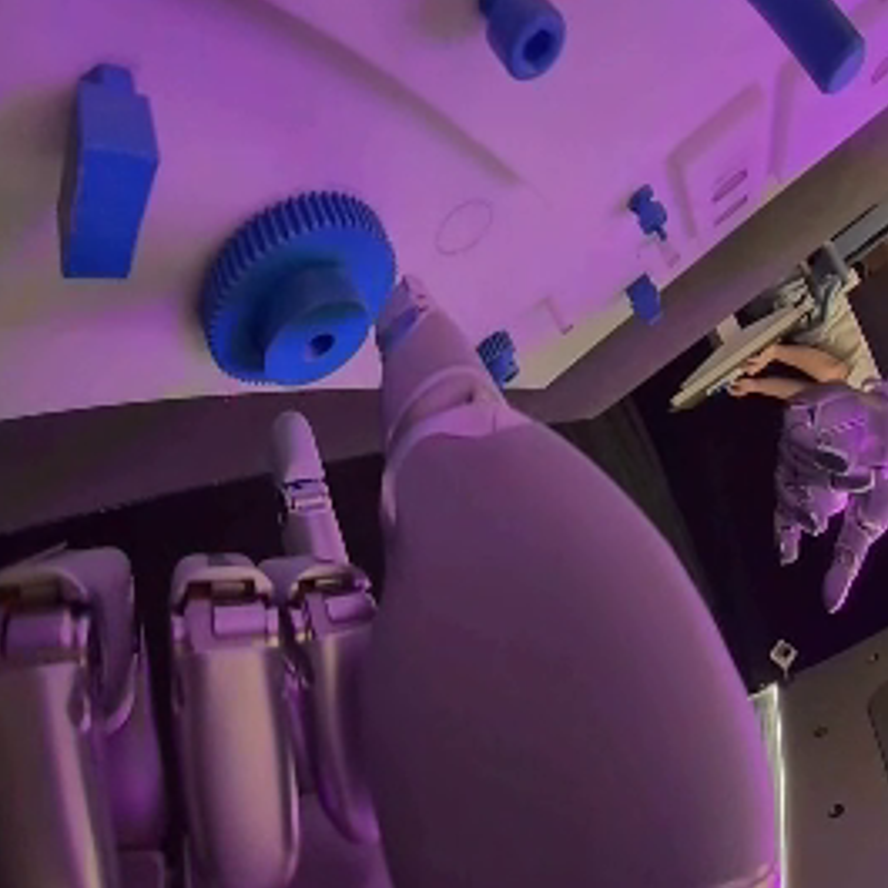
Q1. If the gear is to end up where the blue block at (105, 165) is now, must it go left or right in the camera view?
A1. Left

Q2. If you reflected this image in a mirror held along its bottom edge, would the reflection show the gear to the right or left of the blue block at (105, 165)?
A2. Right

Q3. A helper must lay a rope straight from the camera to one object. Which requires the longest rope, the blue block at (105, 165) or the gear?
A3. The gear

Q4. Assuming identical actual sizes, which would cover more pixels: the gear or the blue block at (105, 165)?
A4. The blue block

